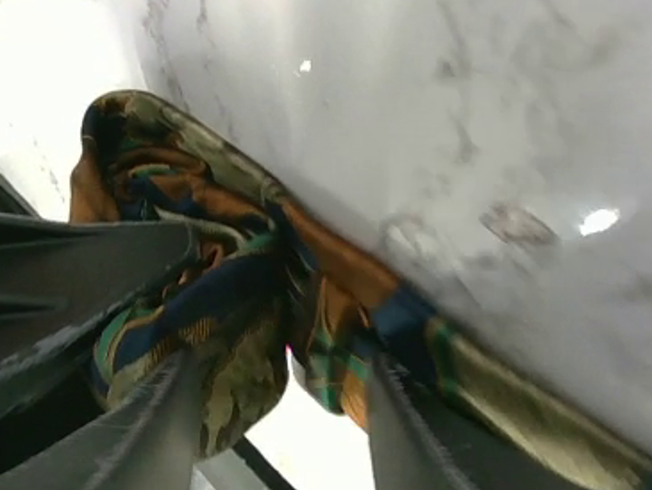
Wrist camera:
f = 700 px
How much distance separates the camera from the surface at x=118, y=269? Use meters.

0.159 meters

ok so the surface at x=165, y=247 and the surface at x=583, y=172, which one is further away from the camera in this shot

the surface at x=165, y=247

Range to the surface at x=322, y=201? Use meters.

0.148 meters

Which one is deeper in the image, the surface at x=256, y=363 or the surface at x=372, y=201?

the surface at x=256, y=363

